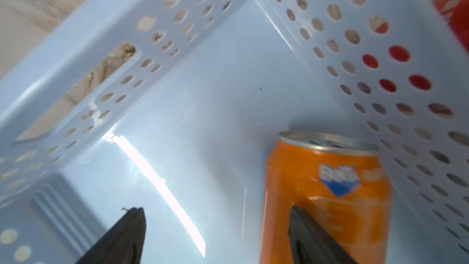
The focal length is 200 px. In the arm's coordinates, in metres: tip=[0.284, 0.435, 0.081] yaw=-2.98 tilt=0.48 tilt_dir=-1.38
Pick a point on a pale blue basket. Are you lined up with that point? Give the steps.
Pale blue basket: pixel (170, 149)
Where the gripper would land: (219, 177)
Offset right in the picture: about -0.038 m
Offset up in the picture: about 0.020 m
Picture right, in the arm's axes = (cos(yaw), sin(yaw)) = (cos(-2.98), sin(-2.98)) = (-0.987, -0.161)
Picture up, in the arm's axes = (-sin(yaw), cos(yaw)) = (0.161, -0.987)
Move = offset right * picture right + offset up * picture up = -0.038 * (-0.987, -0.161) + 0.020 * (0.161, -0.987) = (0.041, -0.014) m
New position = tip + move = (0.284, 0.435) + (0.041, -0.014) = (0.325, 0.421) m
Distance to move = sqrt(0.041^2 + (-0.014)^2) = 0.043 m
Lined up (within 0.02 m)? 0.043 >= 0.02, so no
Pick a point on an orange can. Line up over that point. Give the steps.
Orange can: pixel (324, 172)
Where the gripper would land: (219, 177)
Offset right in the picture: about 0.051 m
Offset up in the picture: about 0.021 m
Picture right, in the arm's axes = (cos(yaw), sin(yaw)) = (cos(-2.98), sin(-2.98)) = (-0.987, -0.161)
Picture up, in the arm's axes = (-sin(yaw), cos(yaw)) = (0.161, -0.987)
Move = offset right * picture right + offset up * picture up = 0.051 * (-0.987, -0.161) + 0.021 * (0.161, -0.987) = (-0.047, -0.029) m
New position = tip + move = (0.284, 0.435) + (-0.047, -0.029) = (0.237, 0.406) m
Distance to move = sqrt((-0.047)^2 + (-0.029)^2) = 0.055 m
Lined up before the move (within 0.02 m)? 0.055 >= 0.02, so no
